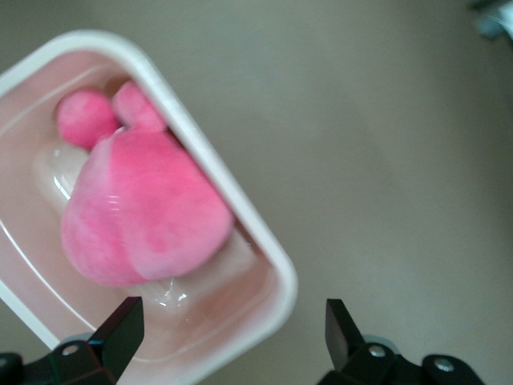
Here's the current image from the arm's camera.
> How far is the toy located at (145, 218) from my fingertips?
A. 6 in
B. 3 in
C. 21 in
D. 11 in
A.
